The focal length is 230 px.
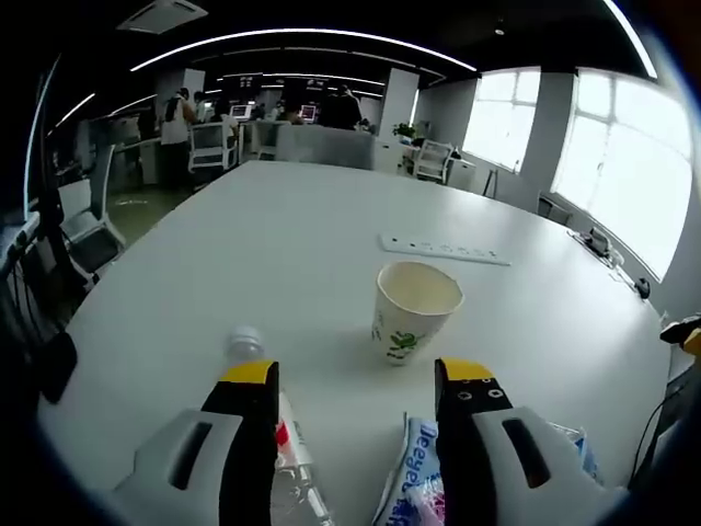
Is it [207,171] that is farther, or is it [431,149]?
[431,149]

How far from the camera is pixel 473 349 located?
0.745ft

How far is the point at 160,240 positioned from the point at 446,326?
0.460m

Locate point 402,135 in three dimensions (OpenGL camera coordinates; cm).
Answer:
(70.8, 195.1, -320.1)

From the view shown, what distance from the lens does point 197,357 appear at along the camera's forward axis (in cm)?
16.2

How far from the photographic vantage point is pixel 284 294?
0.256 m

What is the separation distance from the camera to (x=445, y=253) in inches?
15.78

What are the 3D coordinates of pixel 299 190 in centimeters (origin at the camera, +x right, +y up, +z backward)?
(-14.8, 18.0, -56.3)

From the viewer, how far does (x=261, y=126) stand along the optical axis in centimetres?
208.5

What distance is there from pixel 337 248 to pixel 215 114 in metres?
2.835

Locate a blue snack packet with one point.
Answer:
(420, 479)

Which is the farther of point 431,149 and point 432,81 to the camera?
point 432,81

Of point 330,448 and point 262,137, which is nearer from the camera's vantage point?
point 330,448

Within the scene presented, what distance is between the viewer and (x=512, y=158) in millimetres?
2590

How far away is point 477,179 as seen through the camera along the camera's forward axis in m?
3.232

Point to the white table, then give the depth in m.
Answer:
(329, 230), 0.401 m

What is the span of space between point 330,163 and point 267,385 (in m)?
0.967

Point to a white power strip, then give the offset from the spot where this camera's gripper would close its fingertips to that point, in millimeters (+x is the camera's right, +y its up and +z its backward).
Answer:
(445, 250), offset (167, 69, -286)

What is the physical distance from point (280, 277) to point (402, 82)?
6.103 m

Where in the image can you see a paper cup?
(411,310)

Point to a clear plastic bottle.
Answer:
(291,449)

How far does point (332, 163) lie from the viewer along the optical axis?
92.9 cm
